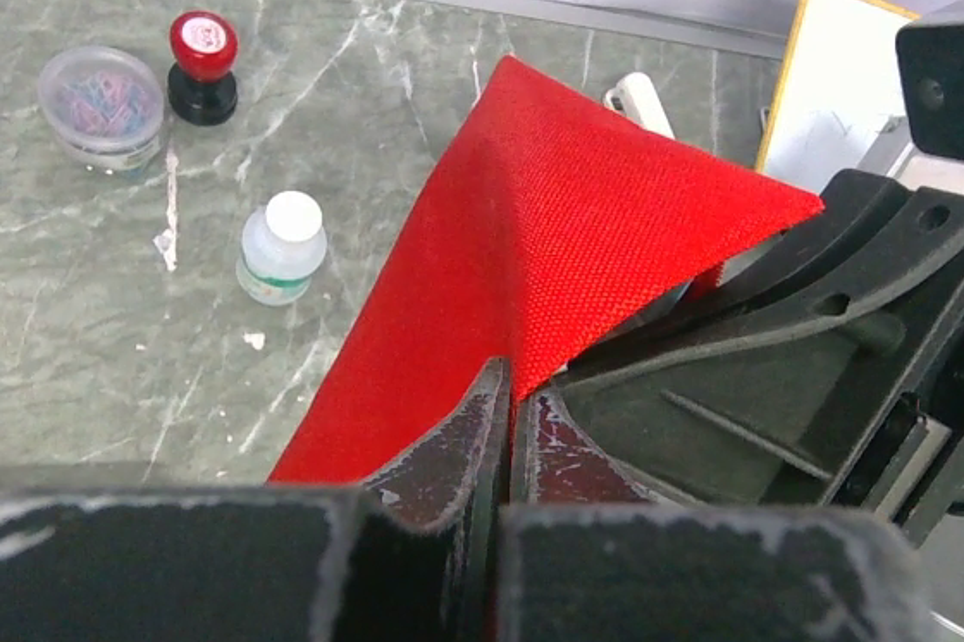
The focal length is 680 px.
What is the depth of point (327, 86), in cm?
49.0
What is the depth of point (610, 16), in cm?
63.8
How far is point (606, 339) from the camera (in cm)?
17.8
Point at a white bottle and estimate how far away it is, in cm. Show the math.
Location: (284, 236)
Edges: (244, 229), (318, 266)
Size in pixels = √((318 - 244)² + (266 - 229)²) = 83 px
Actual size ≈ 4.4 cm
Depth = focal length × actual size / size in pixels = 680 × 4.4 / 83 = 36.0 cm
